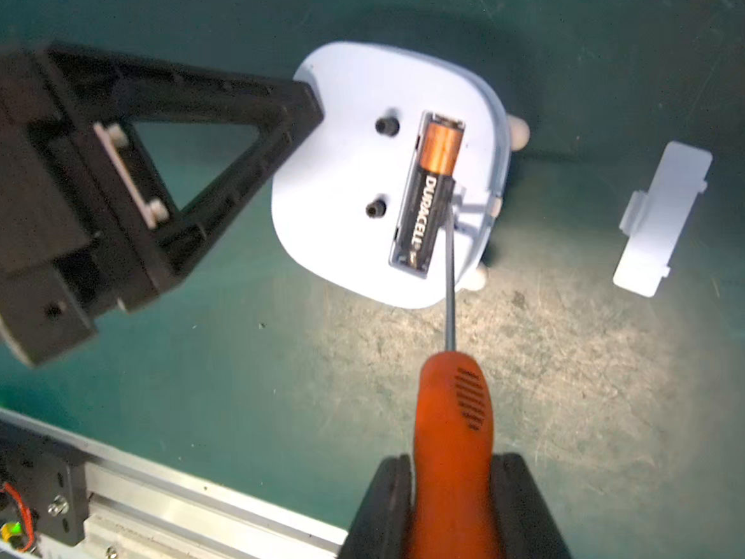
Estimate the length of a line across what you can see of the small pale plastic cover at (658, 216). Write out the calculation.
Physical span ≈ 2.3 cm
Edges: (628, 203), (683, 228)
Apparent span = √((683 − 628)² + (228 − 203)²) = 60 px
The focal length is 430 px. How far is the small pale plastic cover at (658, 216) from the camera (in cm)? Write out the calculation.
Depth = focal length × physical span ÷ apparent span = 430 × 2.3 ÷ 60 = 16.5 cm
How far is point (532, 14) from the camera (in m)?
0.175
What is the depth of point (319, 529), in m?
0.244
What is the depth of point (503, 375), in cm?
19.9
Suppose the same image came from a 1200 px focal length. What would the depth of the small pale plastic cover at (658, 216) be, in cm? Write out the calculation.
Depth = focal length × physical span ÷ apparent span = 1200 × 2.3 ÷ 60 = 46.0 cm
